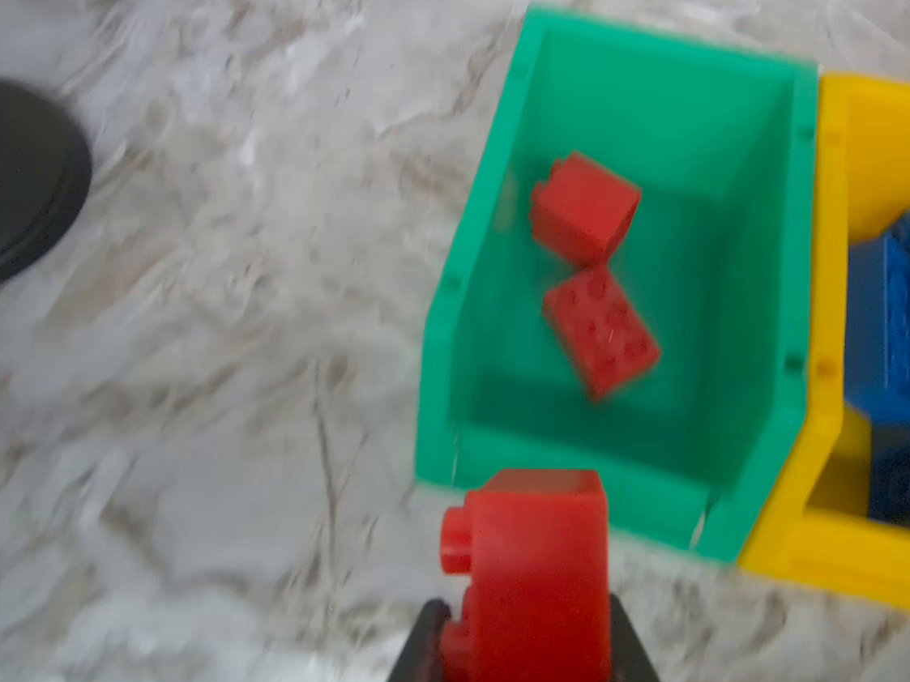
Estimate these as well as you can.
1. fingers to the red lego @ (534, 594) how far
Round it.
Approx. 1 in.
